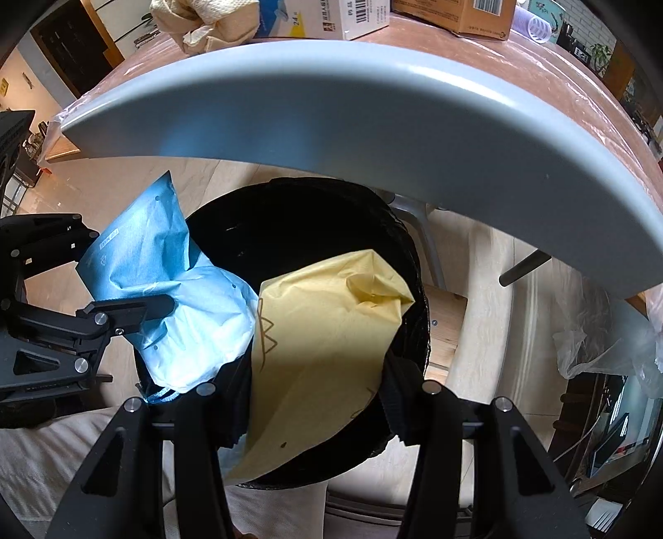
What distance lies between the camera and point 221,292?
0.477 ft

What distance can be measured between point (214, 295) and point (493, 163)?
0.481 feet

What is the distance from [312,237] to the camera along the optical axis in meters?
0.242

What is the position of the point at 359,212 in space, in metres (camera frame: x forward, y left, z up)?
(0.189, -0.030, 0.052)

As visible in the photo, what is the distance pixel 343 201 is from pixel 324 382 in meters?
0.146

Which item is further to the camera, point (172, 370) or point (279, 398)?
point (172, 370)

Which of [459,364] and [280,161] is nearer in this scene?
[280,161]

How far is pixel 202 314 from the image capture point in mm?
137

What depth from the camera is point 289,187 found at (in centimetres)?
19.8

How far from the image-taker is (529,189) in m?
0.040

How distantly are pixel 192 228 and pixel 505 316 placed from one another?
1.003 metres

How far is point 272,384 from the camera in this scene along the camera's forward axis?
0.080 metres

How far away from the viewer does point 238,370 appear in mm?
85

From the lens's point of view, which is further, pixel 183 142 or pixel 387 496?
pixel 387 496

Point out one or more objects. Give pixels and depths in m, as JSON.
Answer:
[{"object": "black-lined trash bin", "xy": [314, 216], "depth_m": 0.219}, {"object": "yellow bag", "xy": [327, 331], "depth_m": 0.087}]

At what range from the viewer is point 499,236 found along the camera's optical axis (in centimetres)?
86.0

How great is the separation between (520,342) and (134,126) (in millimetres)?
1105

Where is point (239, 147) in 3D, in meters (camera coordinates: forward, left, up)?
(0.068, 0.025, 0.041)
